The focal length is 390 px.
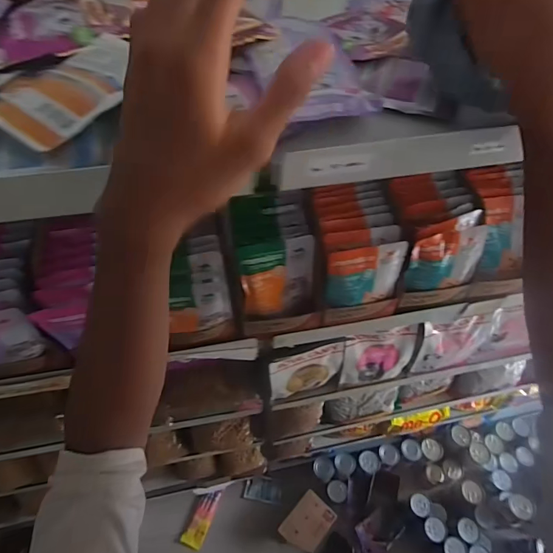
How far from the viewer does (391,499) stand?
139.9 centimetres

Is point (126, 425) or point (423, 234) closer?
point (126, 425)

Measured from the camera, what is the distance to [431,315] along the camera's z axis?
0.69 m

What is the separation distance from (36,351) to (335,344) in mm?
450

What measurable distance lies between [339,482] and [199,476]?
52.1cm

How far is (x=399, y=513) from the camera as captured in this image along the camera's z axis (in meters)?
1.39

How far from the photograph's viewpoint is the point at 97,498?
12.22 inches

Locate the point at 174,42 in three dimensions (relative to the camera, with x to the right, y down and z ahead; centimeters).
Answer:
(-4.8, -11.1, 18.7)

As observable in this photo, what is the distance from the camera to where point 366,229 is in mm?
467

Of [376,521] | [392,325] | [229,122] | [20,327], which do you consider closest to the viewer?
[229,122]

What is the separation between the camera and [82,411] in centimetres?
31.8

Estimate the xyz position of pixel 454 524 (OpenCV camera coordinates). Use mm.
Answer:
(571, 795, 1262)

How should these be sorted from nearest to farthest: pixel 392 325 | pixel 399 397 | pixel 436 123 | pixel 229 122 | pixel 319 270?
pixel 229 122 < pixel 436 123 < pixel 319 270 < pixel 392 325 < pixel 399 397

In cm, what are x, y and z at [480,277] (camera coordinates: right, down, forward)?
(27.0, 0.1, 52.1)

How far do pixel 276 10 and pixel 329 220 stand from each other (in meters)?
0.23

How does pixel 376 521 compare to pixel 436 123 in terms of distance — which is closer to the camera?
pixel 436 123

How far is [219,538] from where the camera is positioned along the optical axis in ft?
4.57

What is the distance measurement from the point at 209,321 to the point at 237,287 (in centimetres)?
5.2

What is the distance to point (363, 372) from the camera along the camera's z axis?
2.463 ft

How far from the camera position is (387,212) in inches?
18.88

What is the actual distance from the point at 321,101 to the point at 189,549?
1.55 m

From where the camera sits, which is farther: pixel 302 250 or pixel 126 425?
pixel 302 250
